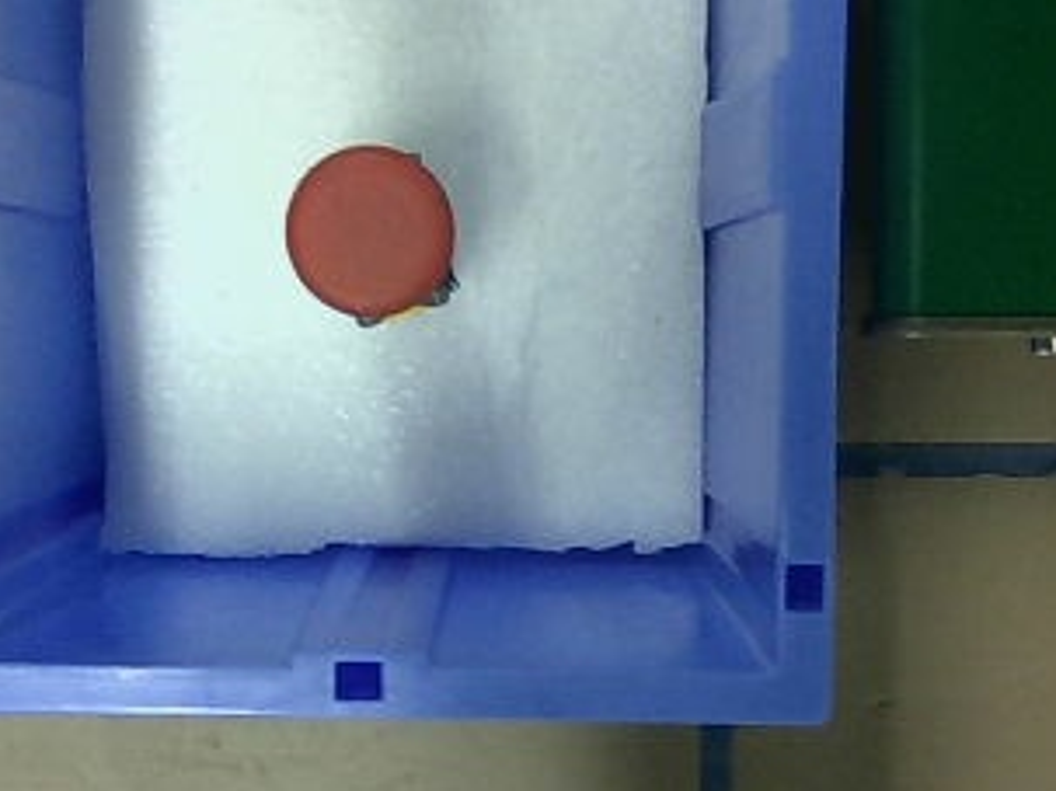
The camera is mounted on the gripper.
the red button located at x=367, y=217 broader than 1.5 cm Yep.
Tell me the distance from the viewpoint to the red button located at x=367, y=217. Approximately 35.8 cm.
